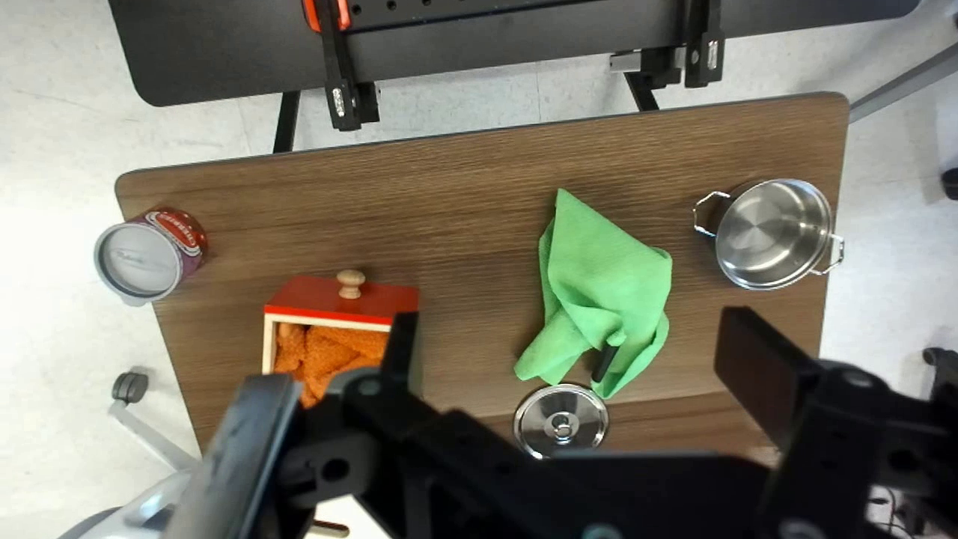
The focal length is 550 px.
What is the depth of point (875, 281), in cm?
124.7
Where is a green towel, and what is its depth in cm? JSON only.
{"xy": [607, 274], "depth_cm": 44.6}
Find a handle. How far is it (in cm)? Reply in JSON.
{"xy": [716, 193], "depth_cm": 48.6}
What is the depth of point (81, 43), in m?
1.087
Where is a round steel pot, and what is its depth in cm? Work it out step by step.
Pixel: (769, 219)
Endpoints: (754, 183), (784, 286)
Apparent size = sqrt((784 - 754)^2 + (286 - 183)^2) = 107 px
True size: about 10.0 cm
Depth = focal length * true size / apparent size = 550 * 10.0 / 107 = 51.4 cm
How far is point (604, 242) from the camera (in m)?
0.443
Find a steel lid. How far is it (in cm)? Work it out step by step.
Pixel: (560, 424)
Endpoints: (513, 429), (606, 409)
Apparent size = sqrt((606 - 513)^2 + (429 - 409)^2) = 95 px
True size: about 9.7 cm
Depth = focal length * true size / apparent size = 550 * 9.7 / 95 = 56.2 cm
